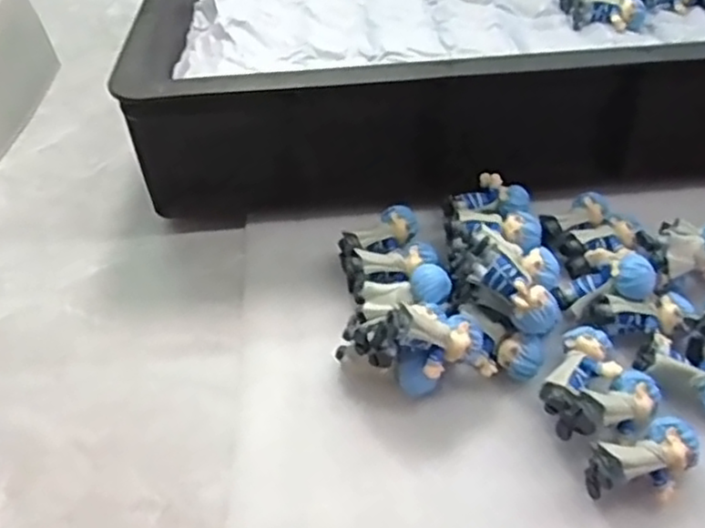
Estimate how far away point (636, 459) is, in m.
0.347
